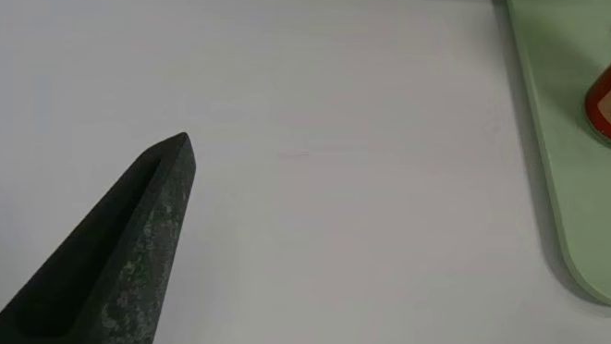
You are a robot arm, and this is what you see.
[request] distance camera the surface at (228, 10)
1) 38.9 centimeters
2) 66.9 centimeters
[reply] 1
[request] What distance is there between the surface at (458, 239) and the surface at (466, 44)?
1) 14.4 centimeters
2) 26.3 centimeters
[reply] 1
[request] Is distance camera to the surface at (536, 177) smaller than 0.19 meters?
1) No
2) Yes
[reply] 1
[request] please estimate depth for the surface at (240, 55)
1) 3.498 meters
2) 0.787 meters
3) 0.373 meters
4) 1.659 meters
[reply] 3
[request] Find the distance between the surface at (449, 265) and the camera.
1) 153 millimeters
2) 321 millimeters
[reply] 2
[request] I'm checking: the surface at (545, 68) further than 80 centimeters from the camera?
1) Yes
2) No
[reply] 2
